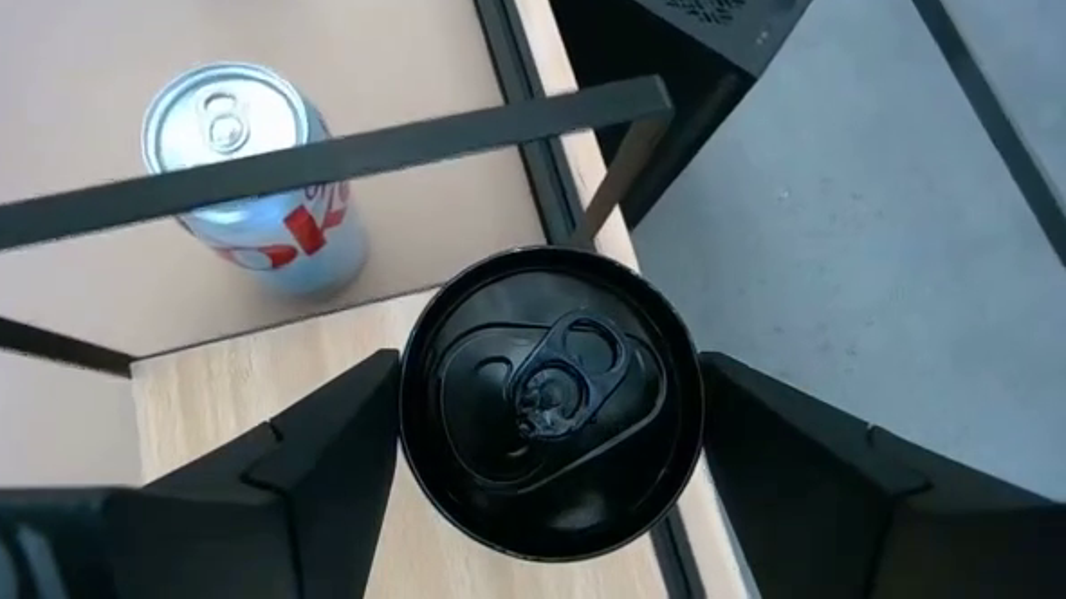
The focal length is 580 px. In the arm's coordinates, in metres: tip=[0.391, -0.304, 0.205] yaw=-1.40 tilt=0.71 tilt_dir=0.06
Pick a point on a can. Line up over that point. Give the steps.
Can: at (229, 112)
Going straight down, the gripper lands at: (550, 375)
Gap right in the picture: about -0.095 m
Gap up in the picture: about 0.098 m
Picture right, in the arm's axes = (cos(yaw), sin(yaw)) = (cos(-1.40), sin(-1.40)) = (0.170, -0.985)
Picture up, in the arm's axes = (-sin(yaw), cos(yaw)) = (0.985, 0.170)
Move = gap right * picture right + gap up * picture up = -0.095 * (0.170, -0.985) + 0.098 * (0.985, 0.170) = (0.080, 0.110) m
Goal = tip + move = (0.391, -0.304) + (0.080, 0.110) = (0.471, -0.194) m
Distance to move = sqrt(0.080^2 + 0.110^2) = 0.136 m
Lined up before the move (within 0.02 m)? 0.136 >= 0.02, so no
